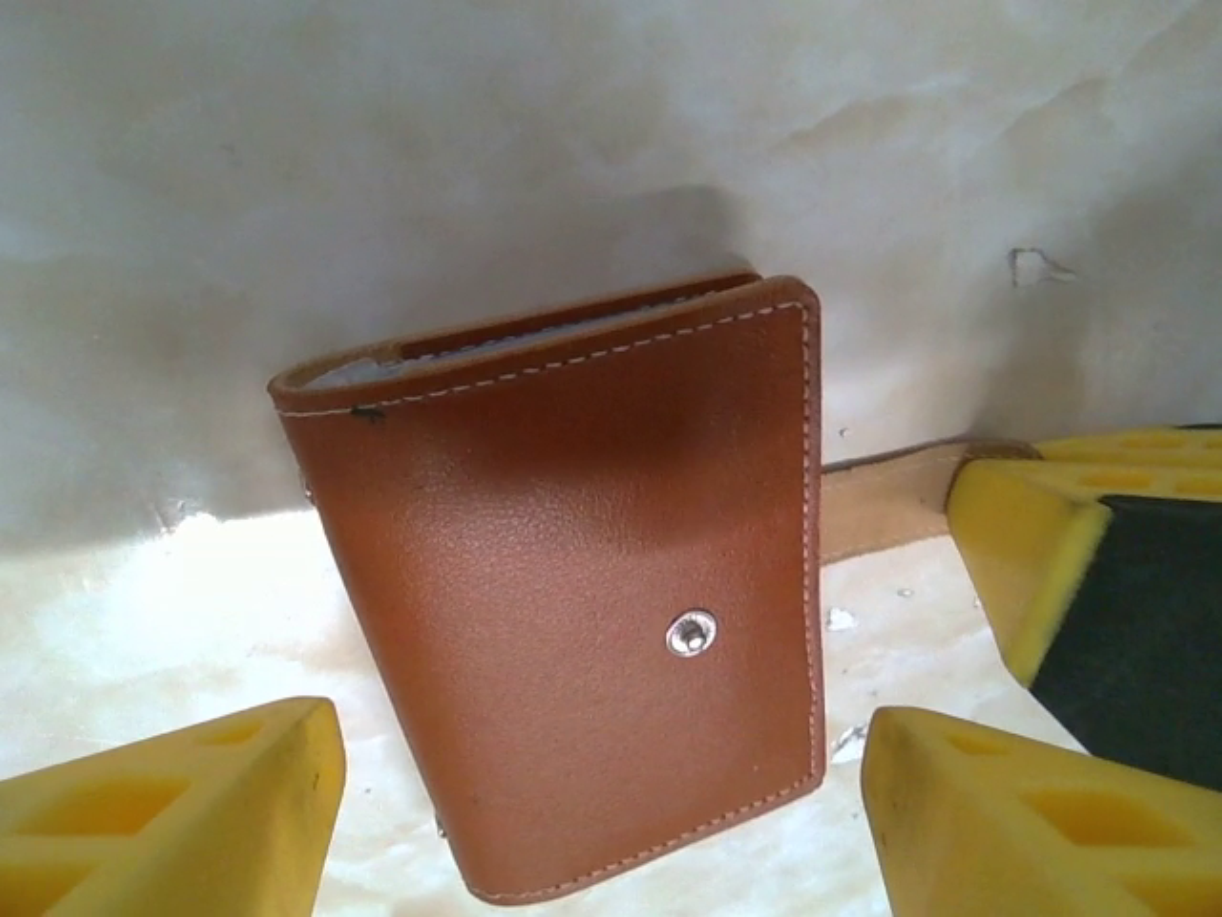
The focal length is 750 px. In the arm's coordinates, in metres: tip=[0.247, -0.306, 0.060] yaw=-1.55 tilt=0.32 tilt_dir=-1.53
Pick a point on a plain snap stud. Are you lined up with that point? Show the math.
Plain snap stud: pixel (694, 631)
Spot straight below the gripper: (556, 629)
Offset right in the picture ≈ 0.023 m
Offset up in the picture ≈ -0.005 m
Picture right, in the arm's axes = (cos(yaw), sin(yaw)) = (cos(-1.55), sin(-1.55)) = (0.021, -1.000)
Picture up, in the arm's axes = (-sin(yaw), cos(yaw)) = (1.000, 0.021)
Move = offset right × picture right + offset up × picture up = 0.023 × (0.021, -1.000) + (-0.005) × (1.000, 0.021) = (-0.005, -0.023) m
Goal = tip + move = (0.247, -0.306) + (-0.005, -0.023) = (0.242, -0.329) m
Distance to move = √((-0.005)² + (-0.023)²) = 0.024 m
Lined up (within 0.02 m)? 0.024 ≥ 0.02, so no
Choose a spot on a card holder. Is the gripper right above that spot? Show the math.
Card holder: pixel (566, 497)
Spot straight below the gripper: (556, 629)
Offset right in the picture ≈ 0.002 m
Offset up in the picture ≈ 0.022 m
Picture right, in the arm's axes = (cos(yaw), sin(yaw)) = (cos(-1.55), sin(-1.55)) = (0.021, -1.000)
Picture up, in the arm's axes = (-sin(yaw), cos(yaw)) = (1.000, 0.021)
Move = offset right × picture right + offset up × picture up = 0.002 × (0.021, -1.000) + 0.022 × (1.000, 0.021) = (0.022, -0.002) m
Goal = tip + move = (0.247, -0.306) + (0.022, -0.002) = (0.269, -0.308) m
Distance to move = √(0.022² + (-0.002)²) = 0.022 m
Lined up (within 0.02 m)? 0.022 ≥ 0.02, so no
